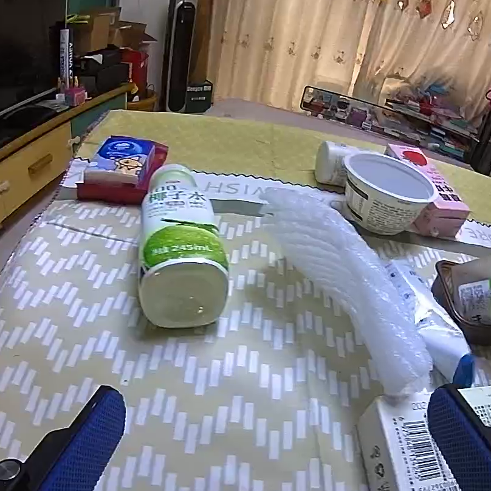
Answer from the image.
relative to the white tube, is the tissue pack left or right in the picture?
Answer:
left
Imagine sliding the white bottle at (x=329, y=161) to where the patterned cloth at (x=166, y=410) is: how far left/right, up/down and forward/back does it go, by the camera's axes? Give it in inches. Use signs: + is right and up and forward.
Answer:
[-4.5, -7.6, -7.2]
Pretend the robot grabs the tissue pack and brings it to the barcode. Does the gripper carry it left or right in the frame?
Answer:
right
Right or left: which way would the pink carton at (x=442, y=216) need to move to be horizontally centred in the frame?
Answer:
left
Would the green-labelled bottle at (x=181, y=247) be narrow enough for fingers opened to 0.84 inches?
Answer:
no
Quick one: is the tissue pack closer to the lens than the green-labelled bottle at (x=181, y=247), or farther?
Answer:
farther
